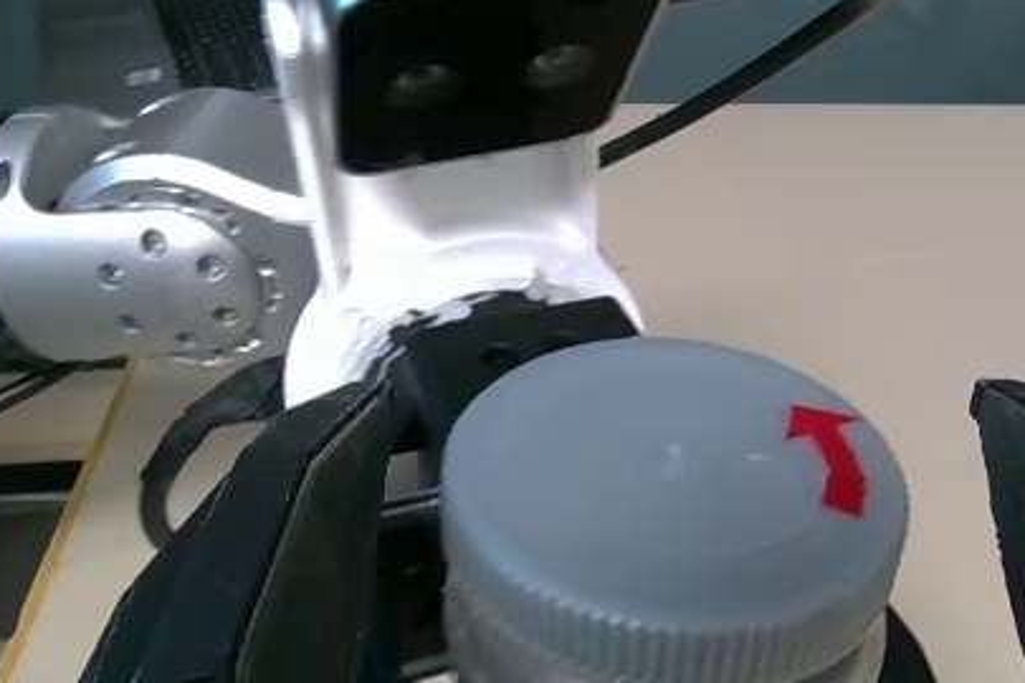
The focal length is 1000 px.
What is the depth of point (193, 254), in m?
0.230
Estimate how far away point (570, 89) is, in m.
0.152
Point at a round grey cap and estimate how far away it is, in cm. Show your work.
Position in the image: (674, 512)
Endpoints: (440, 489), (903, 540)
Apparent span = √((903 - 440)² + (540 - 489)²) = 466 px
True span ≈ 5.0 cm
Distance = focal length × true span / apparent span = 1000 × 5.0 / 466 = 10.7 cm
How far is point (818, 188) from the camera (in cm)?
62.0
